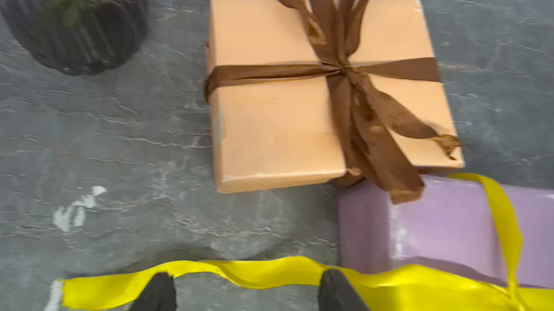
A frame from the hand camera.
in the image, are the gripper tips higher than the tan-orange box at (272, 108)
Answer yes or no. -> no
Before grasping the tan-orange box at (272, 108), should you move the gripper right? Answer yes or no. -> yes
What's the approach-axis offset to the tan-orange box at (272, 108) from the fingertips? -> 12.7 cm
